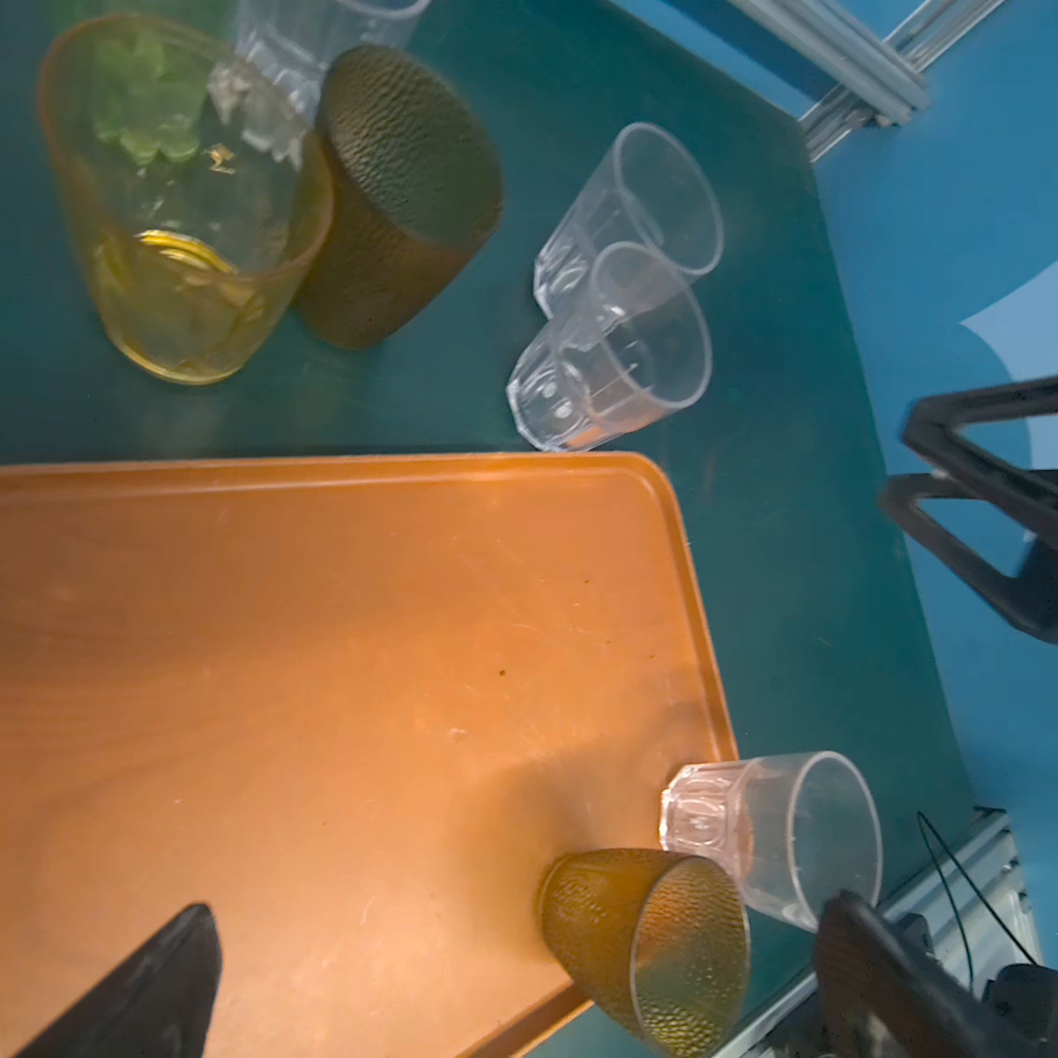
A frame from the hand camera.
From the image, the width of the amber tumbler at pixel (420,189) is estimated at 6.6 centimeters.
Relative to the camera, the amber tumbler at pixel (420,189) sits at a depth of 22.4 centimeters.
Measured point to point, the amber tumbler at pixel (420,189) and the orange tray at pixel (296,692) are 19.5 centimeters apart.
